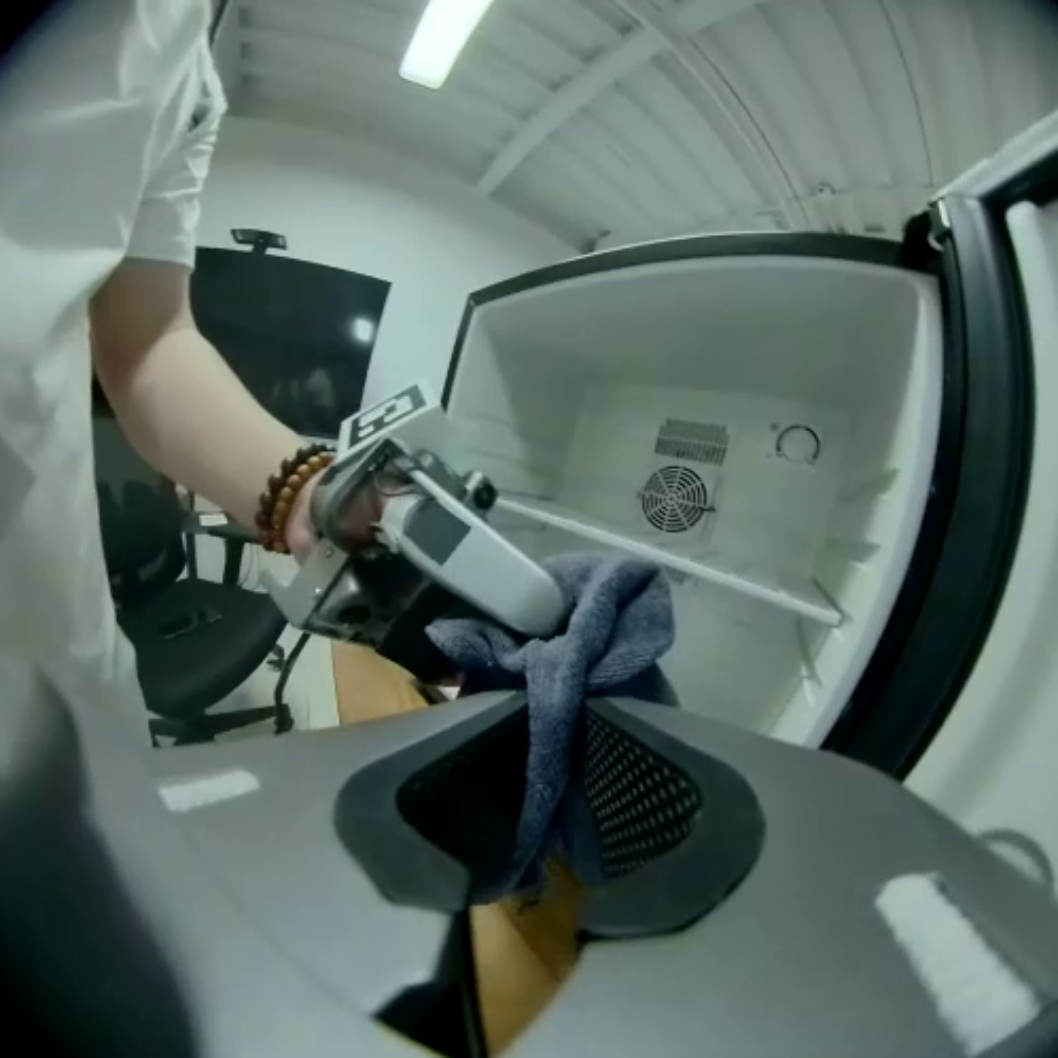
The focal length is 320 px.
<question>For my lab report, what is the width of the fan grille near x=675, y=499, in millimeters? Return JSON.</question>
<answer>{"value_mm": 82}</answer>
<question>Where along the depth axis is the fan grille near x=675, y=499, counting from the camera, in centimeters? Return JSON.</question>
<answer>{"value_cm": 37}</answer>
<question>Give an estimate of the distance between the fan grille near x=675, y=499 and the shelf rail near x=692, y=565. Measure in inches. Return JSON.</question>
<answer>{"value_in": 7}</answer>
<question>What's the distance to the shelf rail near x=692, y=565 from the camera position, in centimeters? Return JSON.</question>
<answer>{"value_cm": 21}</answer>
